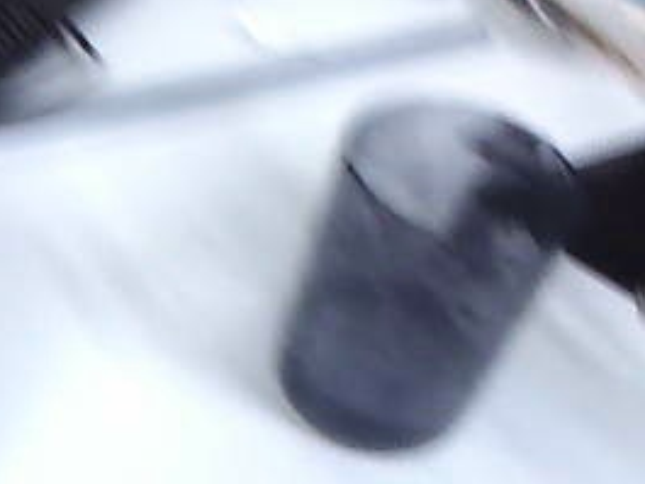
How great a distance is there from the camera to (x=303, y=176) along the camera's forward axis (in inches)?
18.82

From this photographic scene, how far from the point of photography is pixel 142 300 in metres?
0.402

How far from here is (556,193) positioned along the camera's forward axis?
34.8cm

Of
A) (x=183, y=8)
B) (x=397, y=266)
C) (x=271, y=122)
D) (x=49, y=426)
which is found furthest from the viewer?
(x=183, y=8)

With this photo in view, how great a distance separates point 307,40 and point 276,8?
29 millimetres

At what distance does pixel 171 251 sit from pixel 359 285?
11.4 cm

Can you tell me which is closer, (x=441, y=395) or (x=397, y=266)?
(x=397, y=266)

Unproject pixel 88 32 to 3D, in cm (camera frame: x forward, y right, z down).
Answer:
(51.2, -10.8, -9.7)

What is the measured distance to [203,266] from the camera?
0.422 meters

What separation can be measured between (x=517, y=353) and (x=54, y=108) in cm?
21.4

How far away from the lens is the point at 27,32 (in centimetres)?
46.6

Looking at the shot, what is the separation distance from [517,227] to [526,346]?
9.3 centimetres

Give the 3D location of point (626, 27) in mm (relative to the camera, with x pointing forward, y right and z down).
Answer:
(687, 176, -124)

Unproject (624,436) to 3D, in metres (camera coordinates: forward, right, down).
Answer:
(0.412, 0.109, 0.071)

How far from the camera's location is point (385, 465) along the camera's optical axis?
0.374 metres

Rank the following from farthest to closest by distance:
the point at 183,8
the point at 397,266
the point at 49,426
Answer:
the point at 183,8, the point at 49,426, the point at 397,266

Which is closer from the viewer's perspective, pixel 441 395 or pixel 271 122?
pixel 441 395

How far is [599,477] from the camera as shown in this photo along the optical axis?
39.5 cm

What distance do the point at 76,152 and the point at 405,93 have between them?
0.168m

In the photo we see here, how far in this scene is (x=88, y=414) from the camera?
0.357 metres

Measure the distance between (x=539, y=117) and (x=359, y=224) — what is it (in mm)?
249

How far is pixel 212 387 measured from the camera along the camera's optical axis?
379 mm
